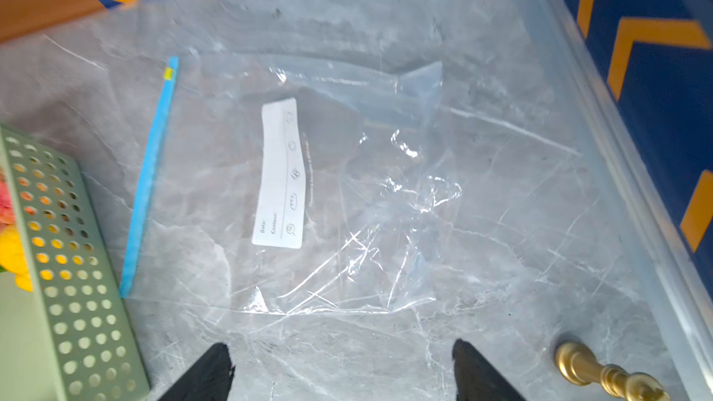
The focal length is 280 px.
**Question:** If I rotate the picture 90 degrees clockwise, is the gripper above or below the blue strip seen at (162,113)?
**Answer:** below

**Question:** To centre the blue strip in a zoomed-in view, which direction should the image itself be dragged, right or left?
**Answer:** right

